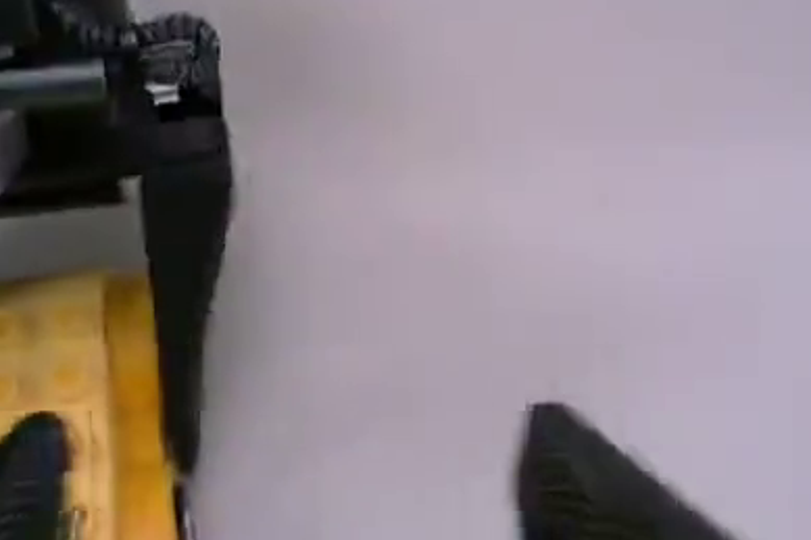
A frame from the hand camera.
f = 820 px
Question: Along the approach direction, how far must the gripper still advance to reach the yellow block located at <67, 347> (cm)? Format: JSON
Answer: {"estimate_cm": 7.8}

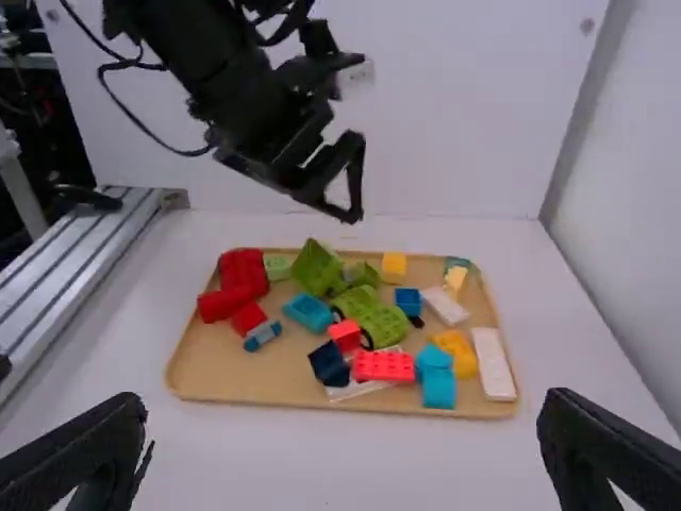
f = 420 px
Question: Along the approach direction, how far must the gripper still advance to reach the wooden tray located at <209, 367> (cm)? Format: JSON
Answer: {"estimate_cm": 29.4}

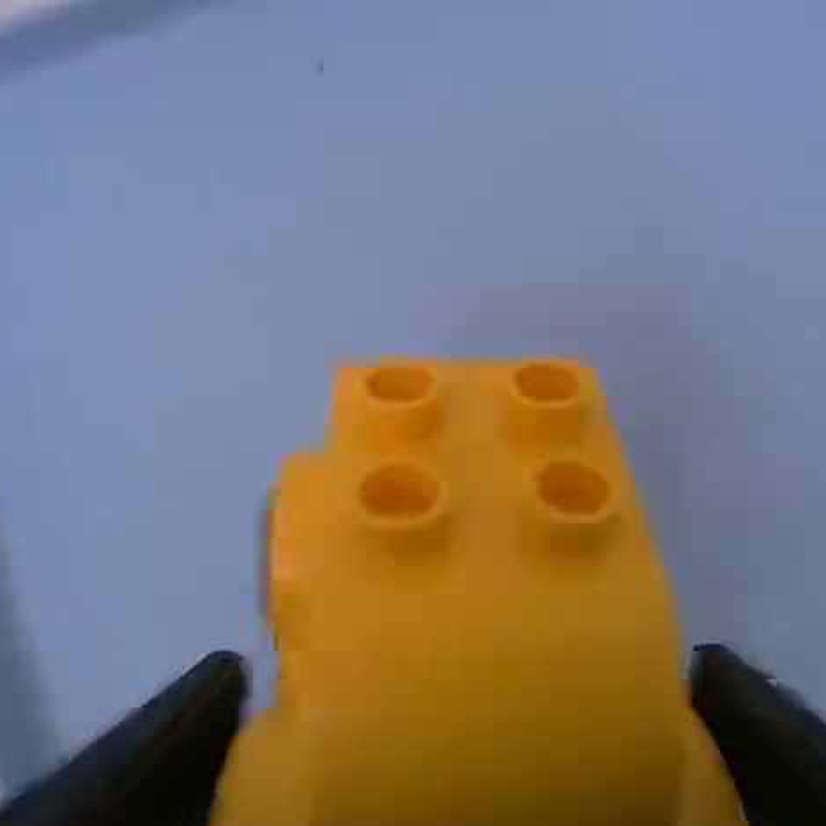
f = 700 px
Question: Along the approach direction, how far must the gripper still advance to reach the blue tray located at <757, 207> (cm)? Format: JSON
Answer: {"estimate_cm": 11.0}

